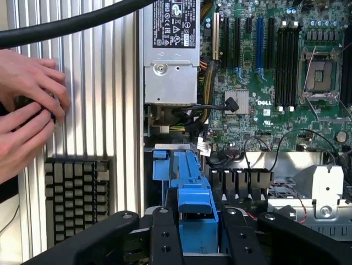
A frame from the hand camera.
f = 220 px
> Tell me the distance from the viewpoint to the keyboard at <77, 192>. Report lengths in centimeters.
41.0 cm
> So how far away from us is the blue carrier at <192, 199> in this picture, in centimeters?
11.8 cm
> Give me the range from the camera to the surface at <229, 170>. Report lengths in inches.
14.1 in
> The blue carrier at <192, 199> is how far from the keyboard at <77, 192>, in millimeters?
360 mm
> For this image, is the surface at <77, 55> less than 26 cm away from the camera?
no
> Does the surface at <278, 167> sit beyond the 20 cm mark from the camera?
yes
